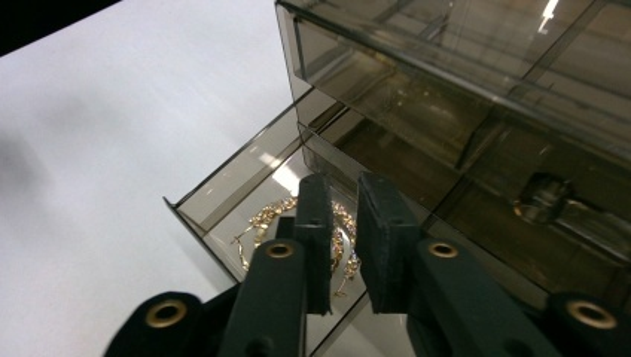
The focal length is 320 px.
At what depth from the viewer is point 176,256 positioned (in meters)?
0.179

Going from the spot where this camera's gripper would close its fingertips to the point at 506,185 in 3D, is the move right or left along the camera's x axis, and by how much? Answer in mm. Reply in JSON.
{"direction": "right", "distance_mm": 46}

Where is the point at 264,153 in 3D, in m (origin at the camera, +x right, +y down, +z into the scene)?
(-0.023, -0.011, 0.145)

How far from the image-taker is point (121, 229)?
0.632 feet

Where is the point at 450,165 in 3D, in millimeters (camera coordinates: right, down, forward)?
(44, -4, 106)

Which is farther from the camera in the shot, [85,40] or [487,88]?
[85,40]

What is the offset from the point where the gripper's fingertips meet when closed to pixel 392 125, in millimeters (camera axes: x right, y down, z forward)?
(18, -25, 2)

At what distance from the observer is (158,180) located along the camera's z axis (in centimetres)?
21.1

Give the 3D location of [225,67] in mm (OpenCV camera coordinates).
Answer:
(-75, -93, 272)

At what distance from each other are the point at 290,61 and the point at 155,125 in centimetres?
15.2

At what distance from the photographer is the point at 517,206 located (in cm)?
8.5

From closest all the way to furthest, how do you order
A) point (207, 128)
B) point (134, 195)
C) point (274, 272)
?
point (274, 272)
point (134, 195)
point (207, 128)

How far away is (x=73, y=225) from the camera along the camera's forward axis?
197 millimetres

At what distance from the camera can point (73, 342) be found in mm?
158

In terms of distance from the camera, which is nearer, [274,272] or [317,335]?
[274,272]

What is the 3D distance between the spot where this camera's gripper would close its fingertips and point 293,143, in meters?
0.053

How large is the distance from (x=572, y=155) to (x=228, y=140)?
19.4 centimetres

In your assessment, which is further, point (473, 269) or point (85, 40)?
point (85, 40)

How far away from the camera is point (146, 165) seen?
219 millimetres

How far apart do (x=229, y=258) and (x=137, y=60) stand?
0.222 m

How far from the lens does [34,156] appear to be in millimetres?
234

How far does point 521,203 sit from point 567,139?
1.9 centimetres

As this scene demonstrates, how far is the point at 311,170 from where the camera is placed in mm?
201

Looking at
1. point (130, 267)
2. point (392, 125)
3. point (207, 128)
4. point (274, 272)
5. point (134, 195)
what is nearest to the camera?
point (274, 272)

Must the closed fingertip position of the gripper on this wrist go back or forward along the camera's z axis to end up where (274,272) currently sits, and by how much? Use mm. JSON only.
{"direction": "back", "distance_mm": 50}

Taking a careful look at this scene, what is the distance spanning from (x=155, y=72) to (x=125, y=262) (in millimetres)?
174

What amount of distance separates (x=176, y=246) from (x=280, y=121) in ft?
0.326
